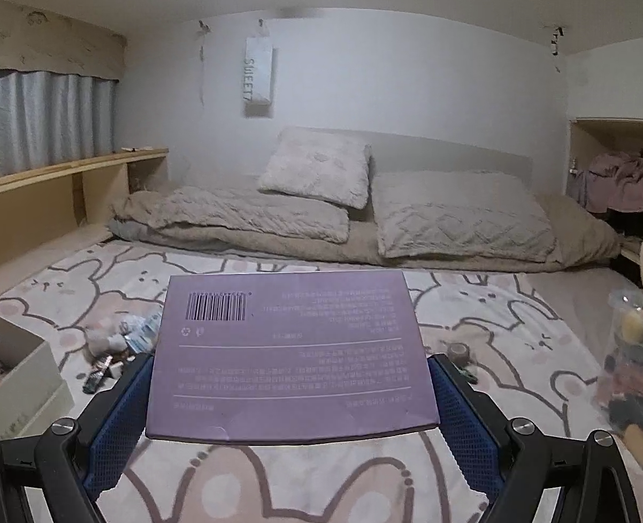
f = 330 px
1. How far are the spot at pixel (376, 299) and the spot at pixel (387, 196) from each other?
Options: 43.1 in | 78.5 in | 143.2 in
43.1 in
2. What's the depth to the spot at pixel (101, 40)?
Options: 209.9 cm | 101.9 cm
101.9 cm
